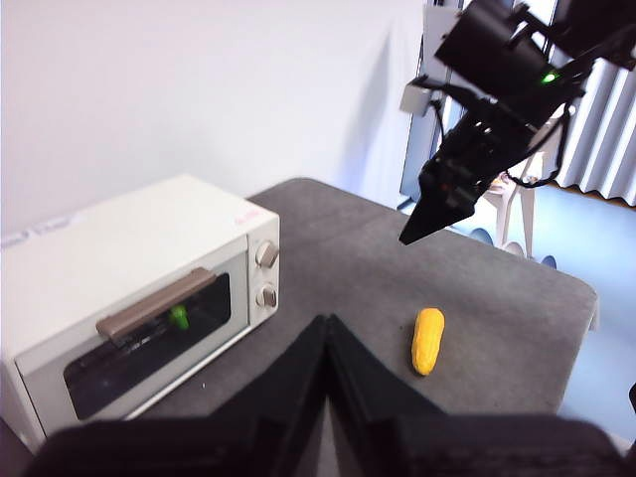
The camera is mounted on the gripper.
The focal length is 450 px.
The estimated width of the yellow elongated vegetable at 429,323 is 3.8 centimetres.
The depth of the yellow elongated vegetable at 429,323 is 71.8 centimetres.
